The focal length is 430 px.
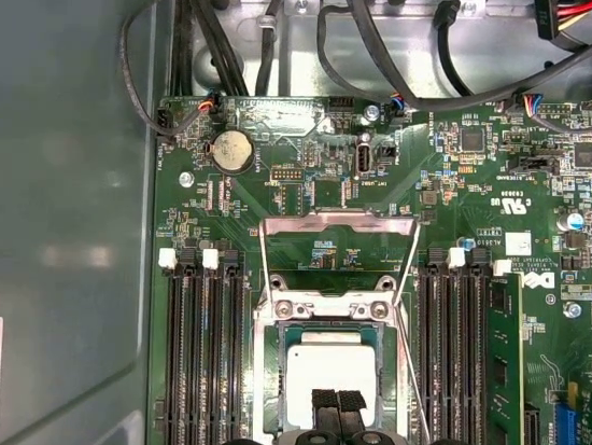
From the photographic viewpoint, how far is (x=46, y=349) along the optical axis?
0.439 feet

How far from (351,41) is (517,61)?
0.305 ft

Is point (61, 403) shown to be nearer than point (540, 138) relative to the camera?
Yes

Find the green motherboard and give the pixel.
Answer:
[466, 179]

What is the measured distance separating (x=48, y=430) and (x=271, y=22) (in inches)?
8.46

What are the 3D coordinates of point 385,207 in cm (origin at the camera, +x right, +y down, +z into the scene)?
(4.6, -0.8, 21.5)

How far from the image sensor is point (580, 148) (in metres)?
0.214

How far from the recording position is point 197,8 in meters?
0.233

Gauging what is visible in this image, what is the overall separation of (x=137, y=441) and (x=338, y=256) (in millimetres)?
134

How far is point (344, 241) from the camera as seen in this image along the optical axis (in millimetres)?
214

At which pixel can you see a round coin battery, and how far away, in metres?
(231,150), 0.214 metres

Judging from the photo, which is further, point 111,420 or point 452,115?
point 452,115

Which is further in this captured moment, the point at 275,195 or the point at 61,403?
the point at 275,195

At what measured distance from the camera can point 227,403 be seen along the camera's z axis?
20.8 centimetres

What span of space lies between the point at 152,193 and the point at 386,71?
129 mm

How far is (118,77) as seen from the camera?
18.3 cm

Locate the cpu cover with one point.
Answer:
(337, 221)

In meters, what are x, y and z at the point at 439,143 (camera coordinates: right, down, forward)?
(0.074, -0.040, 0.217)

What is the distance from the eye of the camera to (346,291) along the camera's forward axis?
0.212 m

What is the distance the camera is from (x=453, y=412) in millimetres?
204
